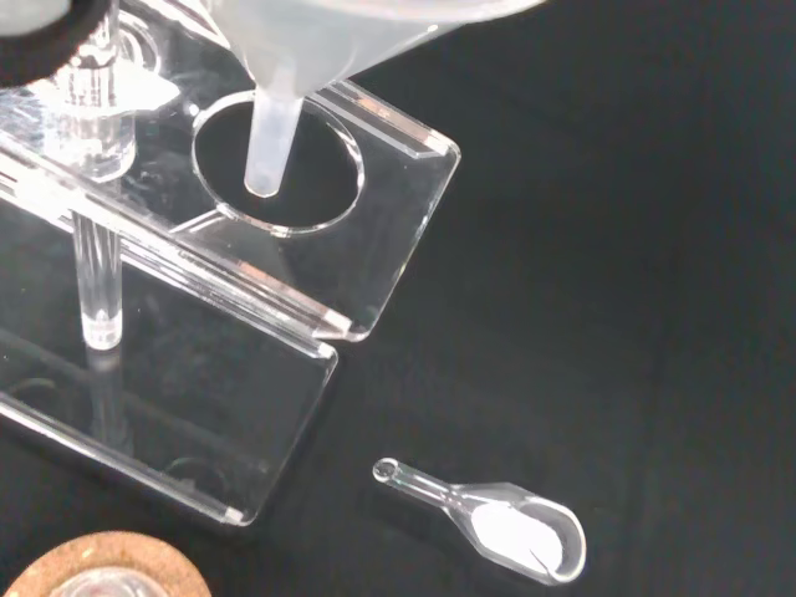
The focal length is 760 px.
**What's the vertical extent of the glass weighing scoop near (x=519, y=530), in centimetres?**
1.8 cm

